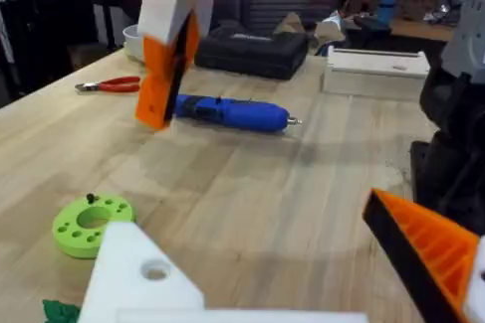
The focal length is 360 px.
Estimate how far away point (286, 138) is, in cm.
57.8
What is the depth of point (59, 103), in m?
0.697
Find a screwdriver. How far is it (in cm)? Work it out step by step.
Pixel: (243, 114)
Edge pixels: (236, 127), (239, 100)
Size in the image = sqrt((239 - 236)^2 + (127 - 100)^2) = 27 px
True size: about 4.3 cm
Distance = focal length * true size / size in the image = 360 * 4.3 / 27 = 57.3 cm
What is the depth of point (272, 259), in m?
0.377
